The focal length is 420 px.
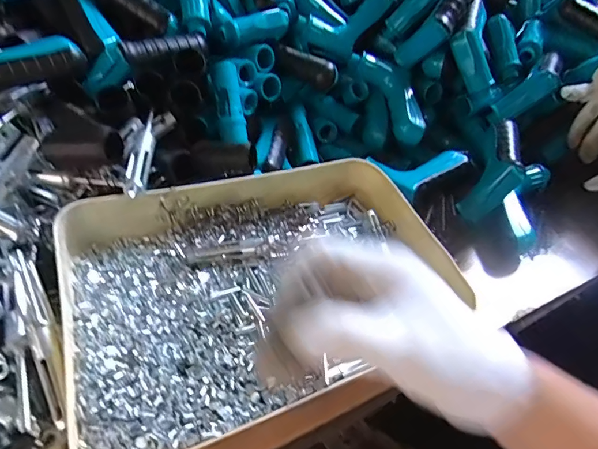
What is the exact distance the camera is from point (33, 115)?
0.437 meters

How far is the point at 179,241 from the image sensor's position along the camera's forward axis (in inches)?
16.06

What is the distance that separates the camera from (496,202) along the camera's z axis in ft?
1.481

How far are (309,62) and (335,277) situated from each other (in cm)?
37.2

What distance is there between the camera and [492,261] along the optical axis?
46.3 centimetres

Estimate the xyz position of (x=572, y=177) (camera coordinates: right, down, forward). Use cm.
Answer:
(33.9, -5.8, 52.0)

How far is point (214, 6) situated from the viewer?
0.519m

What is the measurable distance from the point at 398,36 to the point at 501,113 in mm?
168

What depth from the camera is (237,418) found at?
28.9 cm

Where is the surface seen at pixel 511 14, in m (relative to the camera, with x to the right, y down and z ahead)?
(0.324, -0.321, 0.642)

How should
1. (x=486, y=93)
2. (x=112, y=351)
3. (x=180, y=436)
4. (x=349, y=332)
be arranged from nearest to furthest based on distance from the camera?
1. (x=349, y=332)
2. (x=180, y=436)
3. (x=112, y=351)
4. (x=486, y=93)

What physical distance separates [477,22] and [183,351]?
516 millimetres

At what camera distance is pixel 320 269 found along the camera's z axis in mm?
217

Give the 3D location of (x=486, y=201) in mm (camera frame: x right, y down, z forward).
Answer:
(204, -25, 458)

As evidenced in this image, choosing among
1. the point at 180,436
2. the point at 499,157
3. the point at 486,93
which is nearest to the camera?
the point at 180,436

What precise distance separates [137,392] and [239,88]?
33.1cm

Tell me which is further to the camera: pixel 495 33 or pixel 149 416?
pixel 495 33

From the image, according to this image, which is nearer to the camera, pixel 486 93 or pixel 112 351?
pixel 112 351

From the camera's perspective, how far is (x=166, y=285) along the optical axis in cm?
36.7

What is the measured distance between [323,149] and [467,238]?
21.5cm

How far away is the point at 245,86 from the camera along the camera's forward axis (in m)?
0.488

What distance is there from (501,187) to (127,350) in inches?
15.47

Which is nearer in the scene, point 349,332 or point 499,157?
point 349,332
